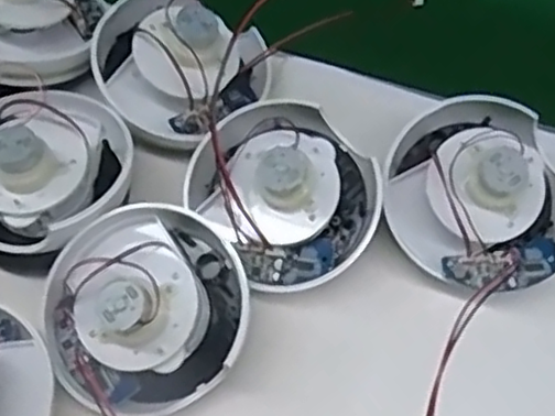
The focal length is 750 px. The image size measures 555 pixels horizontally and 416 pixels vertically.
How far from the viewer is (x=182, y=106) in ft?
1.475

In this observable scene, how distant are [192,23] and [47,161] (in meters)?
0.112

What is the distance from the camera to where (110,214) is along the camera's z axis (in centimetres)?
39.8

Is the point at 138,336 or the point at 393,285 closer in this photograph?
the point at 138,336

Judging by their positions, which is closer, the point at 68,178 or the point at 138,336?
the point at 138,336

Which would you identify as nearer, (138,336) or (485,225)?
(138,336)

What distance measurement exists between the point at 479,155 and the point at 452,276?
6.7 cm

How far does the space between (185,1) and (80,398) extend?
0.225 meters

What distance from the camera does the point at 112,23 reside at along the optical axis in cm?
46.2

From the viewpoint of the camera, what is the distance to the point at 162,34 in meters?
0.448

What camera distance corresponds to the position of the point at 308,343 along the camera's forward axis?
1.316ft

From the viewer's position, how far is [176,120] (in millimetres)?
447

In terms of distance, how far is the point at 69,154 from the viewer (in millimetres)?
417

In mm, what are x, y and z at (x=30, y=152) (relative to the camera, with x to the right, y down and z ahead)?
(-126, -28, 386)

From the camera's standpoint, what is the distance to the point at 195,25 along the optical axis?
0.430 meters

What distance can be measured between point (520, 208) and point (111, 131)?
238 mm

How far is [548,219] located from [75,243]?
25.7 cm

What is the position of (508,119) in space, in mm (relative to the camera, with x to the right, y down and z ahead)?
(133, -51, 433)

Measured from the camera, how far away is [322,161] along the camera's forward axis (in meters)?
0.407

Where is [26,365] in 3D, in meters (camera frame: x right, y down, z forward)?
(-0.126, 0.080, 0.381)
